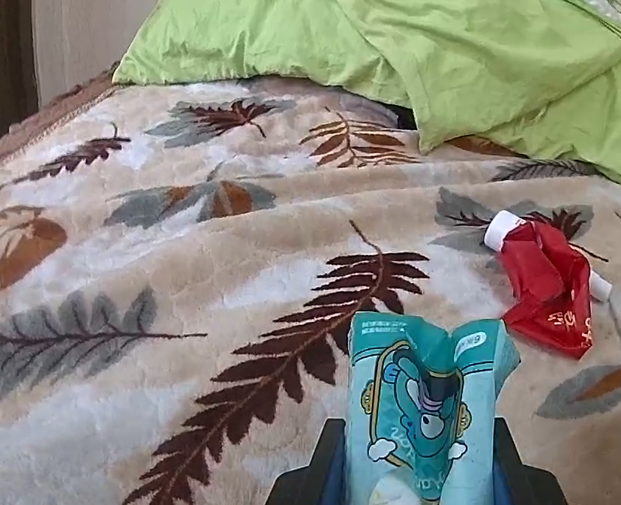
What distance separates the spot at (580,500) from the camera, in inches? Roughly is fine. 6 in
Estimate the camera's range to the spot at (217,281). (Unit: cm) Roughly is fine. 27 cm
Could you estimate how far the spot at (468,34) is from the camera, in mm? 451 mm
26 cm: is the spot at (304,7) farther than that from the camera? yes
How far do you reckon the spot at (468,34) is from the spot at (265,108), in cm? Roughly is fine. 24 cm
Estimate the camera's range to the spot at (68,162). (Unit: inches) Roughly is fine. 17 in
